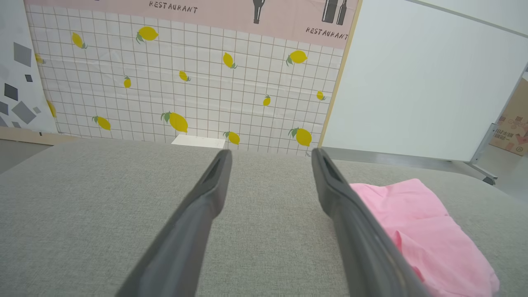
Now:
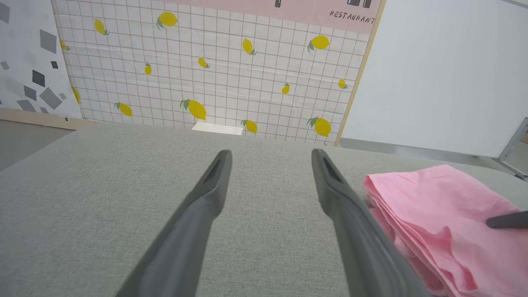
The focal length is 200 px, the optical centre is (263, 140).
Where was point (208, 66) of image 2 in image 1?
[189, 79]
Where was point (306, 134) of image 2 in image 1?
[288, 144]
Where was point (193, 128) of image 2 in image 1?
[173, 141]
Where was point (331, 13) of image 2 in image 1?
[307, 29]
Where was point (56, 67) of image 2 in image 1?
[30, 80]
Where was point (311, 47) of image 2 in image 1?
[289, 61]
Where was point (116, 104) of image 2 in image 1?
[94, 118]
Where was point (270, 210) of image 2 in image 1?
[245, 222]
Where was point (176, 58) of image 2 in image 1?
[157, 71]
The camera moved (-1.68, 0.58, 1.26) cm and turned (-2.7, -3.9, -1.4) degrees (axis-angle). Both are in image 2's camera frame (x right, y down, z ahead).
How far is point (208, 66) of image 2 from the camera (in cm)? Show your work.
Same point in image 1: (189, 79)
Lens distortion: small
Corrected for the turn = (189, 79) rotated by (2.7, 3.9, 1.4) degrees = (205, 68)
Shift in x = 205 - 208 = -3 px, too small to triangulate
Depth by eye ~ 82.3 cm
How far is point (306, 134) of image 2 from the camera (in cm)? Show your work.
Same point in image 1: (288, 144)
Lens distortion: small
Corrected for the turn = (288, 144) rotated by (2.7, 3.9, 1.4) degrees = (302, 135)
Shift in x = 302 - 306 = -4 px, too small to triangulate
Depth by eye ~ 95.7 cm
